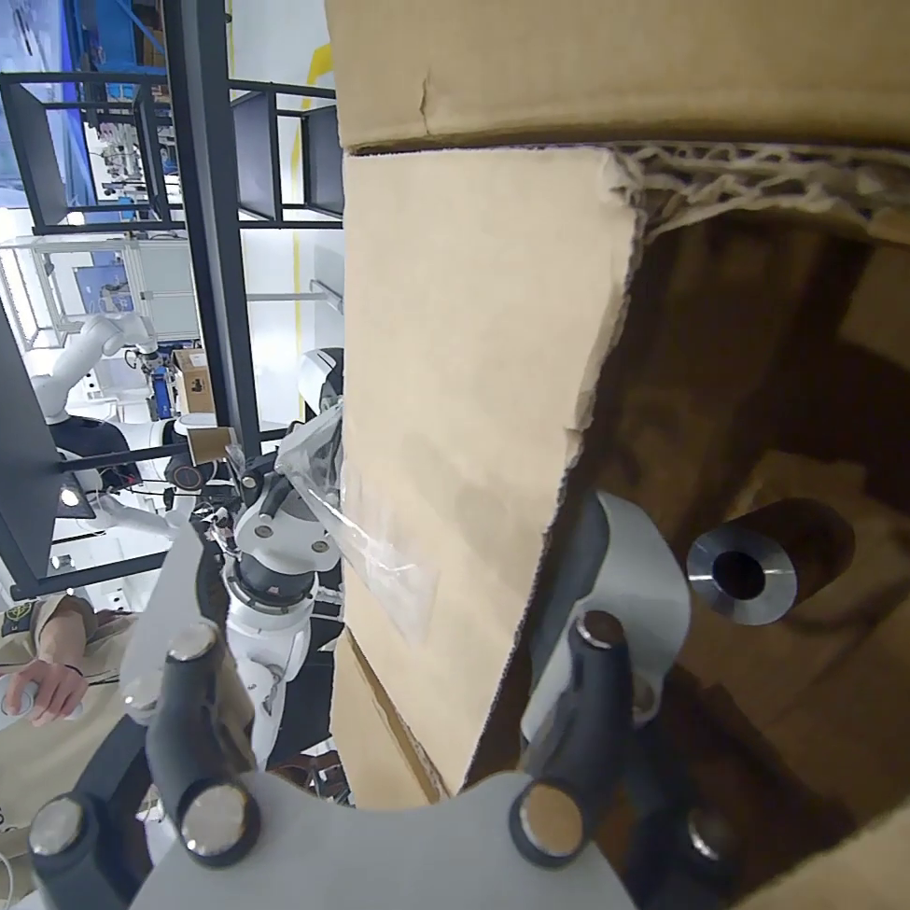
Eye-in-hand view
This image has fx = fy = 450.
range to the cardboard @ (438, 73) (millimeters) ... 88
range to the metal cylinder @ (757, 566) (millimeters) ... 160
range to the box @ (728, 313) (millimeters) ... 183
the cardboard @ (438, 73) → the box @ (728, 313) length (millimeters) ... 162
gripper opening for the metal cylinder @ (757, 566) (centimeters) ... 3.3
